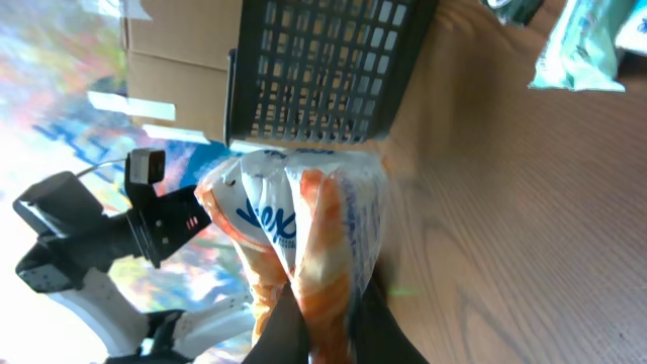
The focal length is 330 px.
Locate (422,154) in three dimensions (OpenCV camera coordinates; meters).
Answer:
(0.139, -0.036, 0.448)

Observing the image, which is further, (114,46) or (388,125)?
(114,46)

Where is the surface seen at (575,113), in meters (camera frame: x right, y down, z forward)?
(0.182, -0.048, 0.232)

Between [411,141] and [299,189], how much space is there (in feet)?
1.435

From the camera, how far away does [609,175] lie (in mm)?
203

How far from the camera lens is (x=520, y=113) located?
28.3 cm

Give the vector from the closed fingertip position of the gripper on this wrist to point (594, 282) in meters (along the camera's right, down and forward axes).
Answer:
(0.171, 0.029, 0.107)

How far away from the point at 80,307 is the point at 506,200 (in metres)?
0.554

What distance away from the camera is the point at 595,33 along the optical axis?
18.9 cm

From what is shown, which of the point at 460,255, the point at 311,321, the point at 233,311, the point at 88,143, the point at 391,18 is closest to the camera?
the point at 311,321

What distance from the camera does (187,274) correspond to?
1232 millimetres

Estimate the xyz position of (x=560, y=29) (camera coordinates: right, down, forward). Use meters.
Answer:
(0.157, -0.098, 0.212)

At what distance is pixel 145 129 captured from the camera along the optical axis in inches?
36.03

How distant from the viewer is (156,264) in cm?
38.5

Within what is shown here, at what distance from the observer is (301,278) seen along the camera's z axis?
74 millimetres

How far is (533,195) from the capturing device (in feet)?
0.844

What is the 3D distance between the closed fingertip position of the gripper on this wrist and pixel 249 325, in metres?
0.496

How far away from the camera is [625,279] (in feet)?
0.613

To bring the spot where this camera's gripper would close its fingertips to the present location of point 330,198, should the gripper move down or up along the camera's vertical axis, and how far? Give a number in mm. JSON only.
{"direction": "up", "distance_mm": 31}

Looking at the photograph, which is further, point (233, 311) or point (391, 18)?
point (233, 311)

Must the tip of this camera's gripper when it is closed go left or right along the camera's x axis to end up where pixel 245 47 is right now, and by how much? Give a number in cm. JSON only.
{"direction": "left", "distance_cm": 10.3}

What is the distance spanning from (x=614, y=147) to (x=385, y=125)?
381 millimetres

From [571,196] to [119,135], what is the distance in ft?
3.363

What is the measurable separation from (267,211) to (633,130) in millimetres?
232

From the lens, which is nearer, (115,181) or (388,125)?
(388,125)

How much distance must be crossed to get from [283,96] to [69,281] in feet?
1.253

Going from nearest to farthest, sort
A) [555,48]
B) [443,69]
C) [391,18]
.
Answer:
[555,48]
[443,69]
[391,18]
